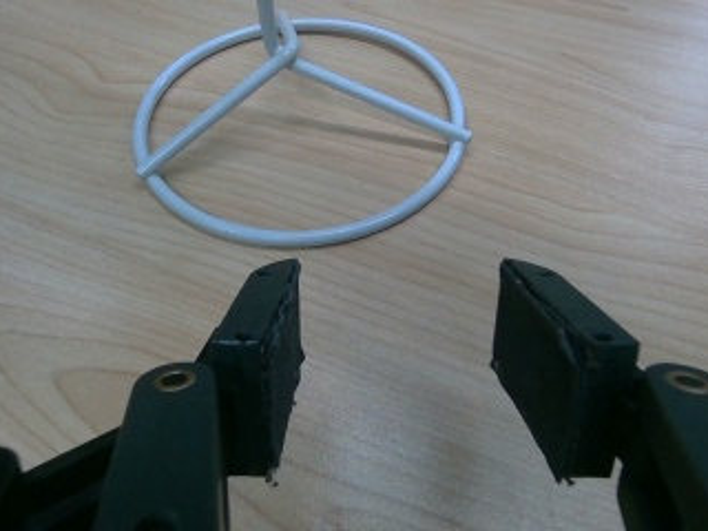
> From this vantage point, how far off is point (244, 337)? I need it in cm. Format: JSON
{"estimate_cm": 7.1}
> Give me the depth of point (288, 111). I need it in cm. Format: JSON
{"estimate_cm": 20.5}
> Is point (485, 487) out past 9cm from the camera? Format: JSON
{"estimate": true}
> what is distance of point (23, 184) to the camera
I need it in cm. Format: JSON
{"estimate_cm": 18.1}
> how far is it point (419, 105) to point (288, 111)
I need it in cm. Format: JSON
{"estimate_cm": 5.6}
> distance from camera to point (255, 394)? I need it in cm. Format: JSON
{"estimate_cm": 7.2}
> Tell me if point (419, 105) is beyond 40cm from the camera. Format: JSON
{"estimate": false}
